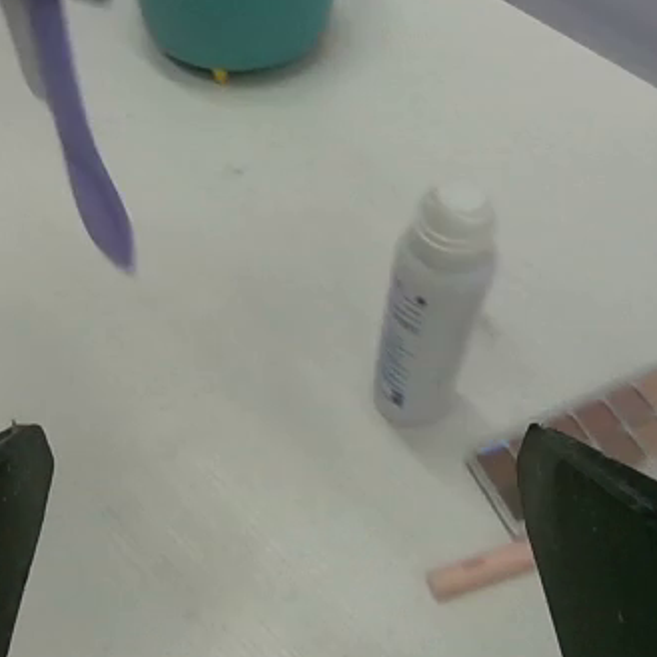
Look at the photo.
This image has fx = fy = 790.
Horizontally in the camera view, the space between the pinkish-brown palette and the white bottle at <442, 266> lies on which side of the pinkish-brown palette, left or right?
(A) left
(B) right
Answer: A
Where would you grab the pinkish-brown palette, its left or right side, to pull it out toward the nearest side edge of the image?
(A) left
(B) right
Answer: B
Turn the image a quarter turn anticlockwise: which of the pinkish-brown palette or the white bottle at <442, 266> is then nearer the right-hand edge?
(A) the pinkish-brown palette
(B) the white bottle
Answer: A
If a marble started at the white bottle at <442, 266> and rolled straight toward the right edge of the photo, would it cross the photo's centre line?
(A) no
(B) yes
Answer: A
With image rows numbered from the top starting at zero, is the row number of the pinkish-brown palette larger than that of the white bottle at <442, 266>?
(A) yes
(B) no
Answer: A
